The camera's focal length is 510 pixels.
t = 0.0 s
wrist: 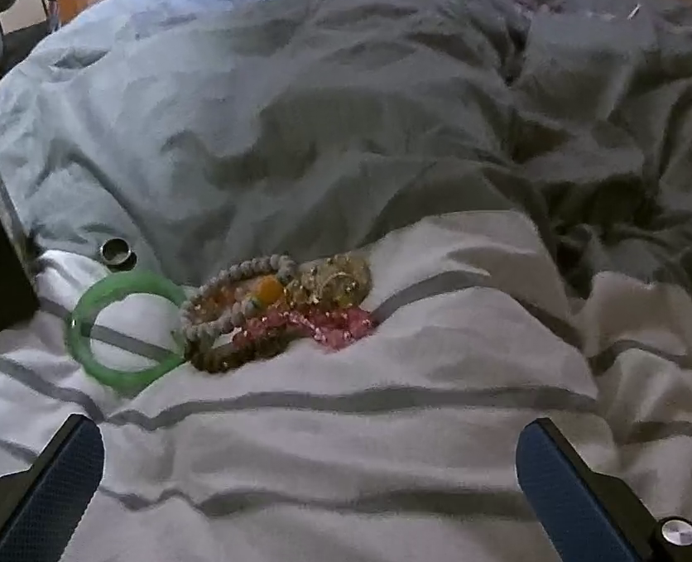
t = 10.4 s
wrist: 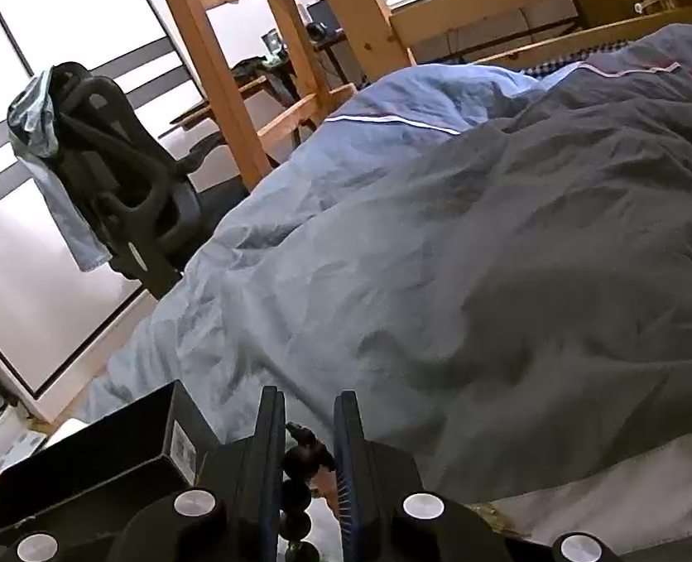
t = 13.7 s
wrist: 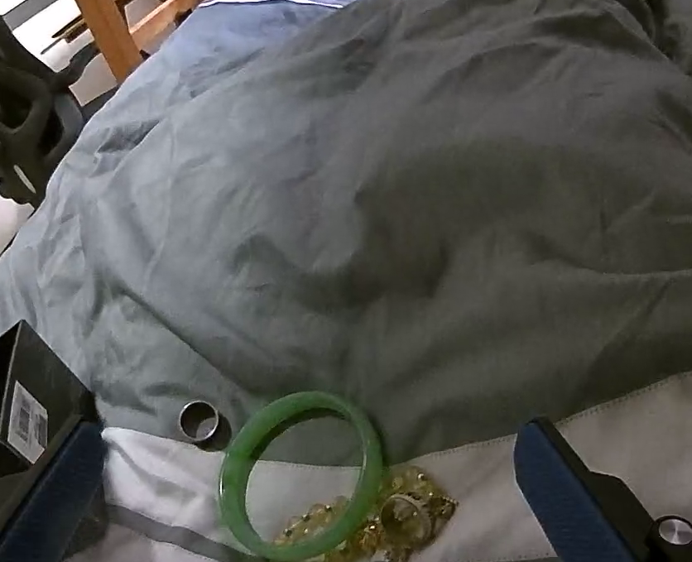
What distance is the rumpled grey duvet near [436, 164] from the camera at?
About 195 mm
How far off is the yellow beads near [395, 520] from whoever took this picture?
About 164 mm
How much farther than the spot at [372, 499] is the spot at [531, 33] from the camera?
About 31 mm
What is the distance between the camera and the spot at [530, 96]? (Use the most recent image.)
About 183 mm
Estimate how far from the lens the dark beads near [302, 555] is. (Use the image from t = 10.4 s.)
About 107 mm
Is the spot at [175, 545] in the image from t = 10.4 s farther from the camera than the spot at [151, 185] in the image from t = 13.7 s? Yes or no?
No
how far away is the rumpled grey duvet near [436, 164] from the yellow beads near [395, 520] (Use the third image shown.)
About 133 mm
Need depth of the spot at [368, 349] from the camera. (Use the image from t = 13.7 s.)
About 206 mm
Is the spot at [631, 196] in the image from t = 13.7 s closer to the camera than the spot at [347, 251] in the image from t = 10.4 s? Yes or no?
Yes
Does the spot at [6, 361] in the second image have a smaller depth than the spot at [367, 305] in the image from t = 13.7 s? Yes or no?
No
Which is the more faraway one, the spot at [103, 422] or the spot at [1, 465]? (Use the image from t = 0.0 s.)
The spot at [103, 422]
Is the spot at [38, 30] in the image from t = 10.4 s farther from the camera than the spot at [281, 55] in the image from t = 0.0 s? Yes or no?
Yes
